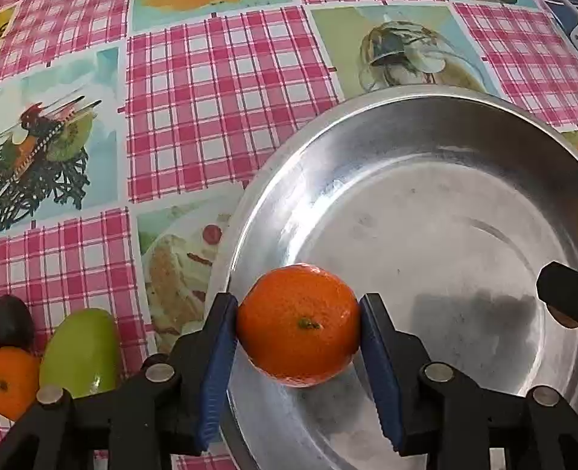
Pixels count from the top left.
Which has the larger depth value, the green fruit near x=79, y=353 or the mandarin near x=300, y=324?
Probably the green fruit.
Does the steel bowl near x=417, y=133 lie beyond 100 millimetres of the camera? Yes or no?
yes
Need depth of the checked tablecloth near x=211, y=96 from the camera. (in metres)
About 0.19 metres from the camera.
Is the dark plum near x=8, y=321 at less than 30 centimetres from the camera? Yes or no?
yes
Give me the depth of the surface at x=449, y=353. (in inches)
Close to 6 inches.
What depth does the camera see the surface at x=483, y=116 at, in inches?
Close to 7 inches.
